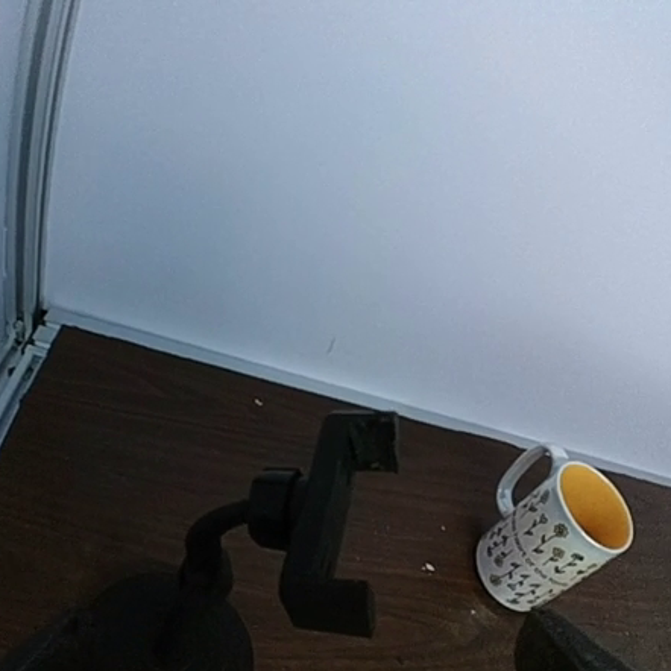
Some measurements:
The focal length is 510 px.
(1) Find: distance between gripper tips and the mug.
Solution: 12.6 inches.
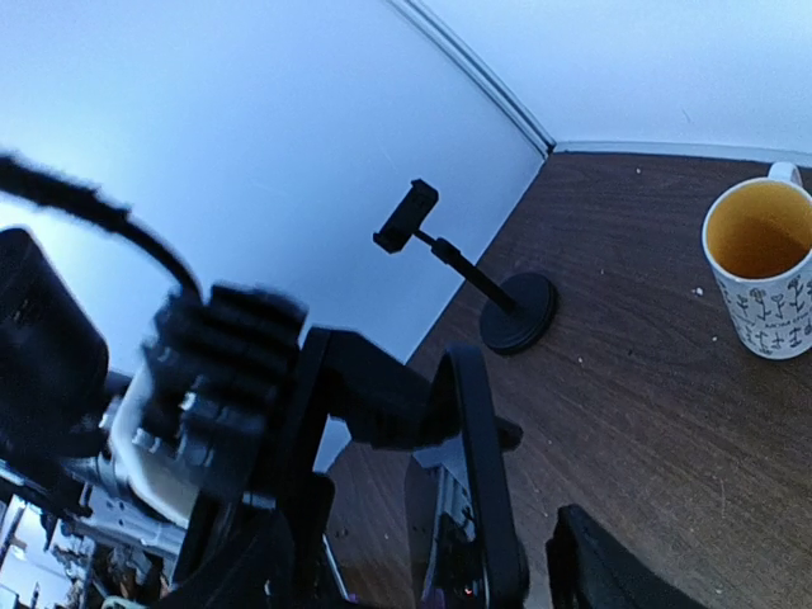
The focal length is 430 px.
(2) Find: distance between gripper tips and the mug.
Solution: 12.5 inches.
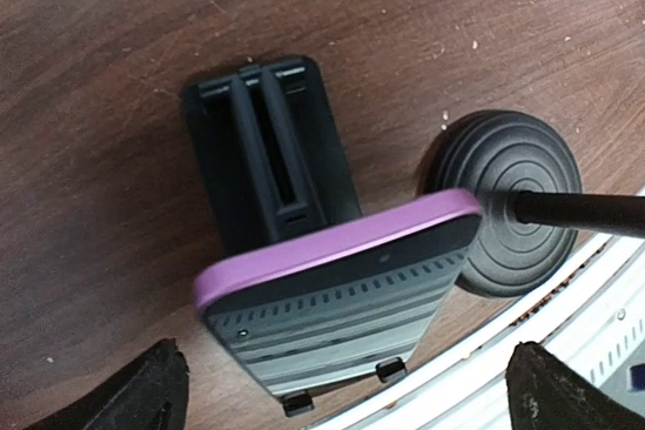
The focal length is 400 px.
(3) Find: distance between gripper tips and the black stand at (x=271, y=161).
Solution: 3.6 inches.
